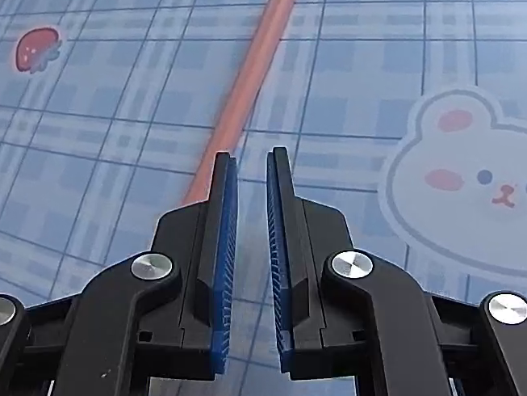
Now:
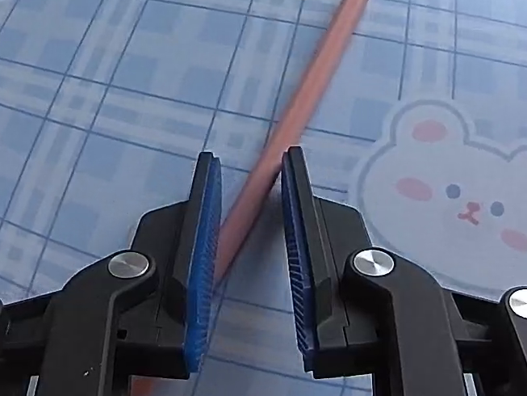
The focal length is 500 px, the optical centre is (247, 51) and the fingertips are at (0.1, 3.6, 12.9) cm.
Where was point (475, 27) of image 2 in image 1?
[494, 11]
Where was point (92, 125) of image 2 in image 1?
[138, 160]
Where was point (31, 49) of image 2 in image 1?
[81, 100]
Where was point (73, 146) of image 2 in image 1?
[123, 180]
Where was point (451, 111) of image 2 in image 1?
[476, 97]
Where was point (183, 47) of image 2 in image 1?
[215, 78]
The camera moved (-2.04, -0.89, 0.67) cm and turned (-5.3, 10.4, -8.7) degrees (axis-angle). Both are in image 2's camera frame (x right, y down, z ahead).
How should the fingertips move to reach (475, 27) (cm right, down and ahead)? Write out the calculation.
Same point in image 1: (494, 11)
Lens distortion: large, but it has little effect on this depth
Corrected for the turn = (494, 11) rotated by (5.3, -10.4, 8.7) degrees = (397, -2)
Parallax in x = 397 − 475 = -78 px
Pixels from centre = 397 − 247 = 150 px
Depth = (focal length × move right − pixels from centre × move ahead) / parallax = (500 × (-2.04) − 150 × 0.67) / (-78) = (-1020 − 100.5) / (-78) = -1120.5 / (-78) = 14.4 cm
Right of the camera ≈ 7.1 cm
Down from the camera ≈ -0.8 cm
Offset = (right, down, depth) − fingertips = (7.1, -0.8, 14.4) − (0.1, 3.6, 12.9) = (7.0, -4.4, 1.5) cm
Between the fingers? no
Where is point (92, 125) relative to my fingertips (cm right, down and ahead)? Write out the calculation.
Same point in image 1: (138, 160)
Lens distortion: small
Corrected for the turn = (138, 160) rotated by (5.3, -10.4, 8.7) degrees = (28, 92)
Parallax in x = 28 − 92 = -64 px
Pixels from centre = 28 − 247 = -219 px
Depth = (focal length × move right − pixels from centre × move ahead) / parallax = (500 × (-2.04) − (-219) × 0.67) / (-64) = (-1020 − (-146.73)) / (-64) = -873.27 / (-64) = 13.6 cm
Right of the camera ≈ -4.4 cm
Down from the camera ≈ 2.1 cm
Offset = (right, down, depth) − fingertips = (-4.4, 2.1, 13.6) − (0.1, 3.6, 12.9) = (-4.5, -1.5, 0.7) cm
Between the fingers? maybe
